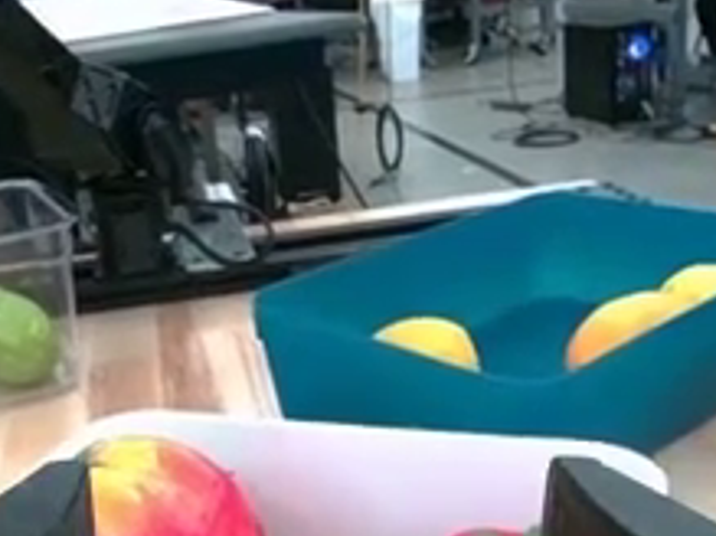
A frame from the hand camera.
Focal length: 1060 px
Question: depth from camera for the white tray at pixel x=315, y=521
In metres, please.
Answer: 0.360 metres or so.

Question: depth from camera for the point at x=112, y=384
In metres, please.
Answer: 0.618 metres or so.

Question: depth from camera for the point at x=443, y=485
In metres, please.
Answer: 0.347 metres or so.

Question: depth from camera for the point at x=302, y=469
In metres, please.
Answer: 0.358 metres or so.

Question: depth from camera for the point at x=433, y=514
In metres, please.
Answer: 0.350 metres or so.

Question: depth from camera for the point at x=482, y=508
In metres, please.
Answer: 0.345 metres or so.

